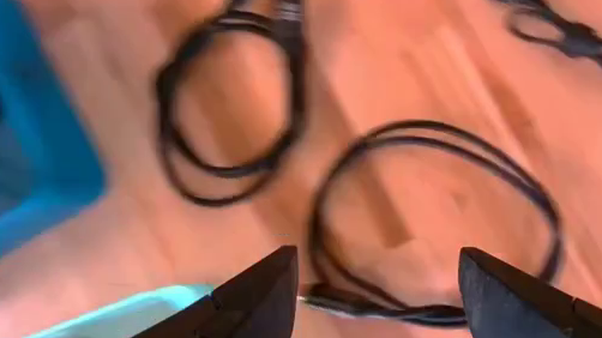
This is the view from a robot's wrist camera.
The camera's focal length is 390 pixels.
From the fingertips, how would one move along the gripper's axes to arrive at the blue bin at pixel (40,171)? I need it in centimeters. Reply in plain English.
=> It needs 18.0 cm to the left, 0.0 cm up and 10.6 cm forward.
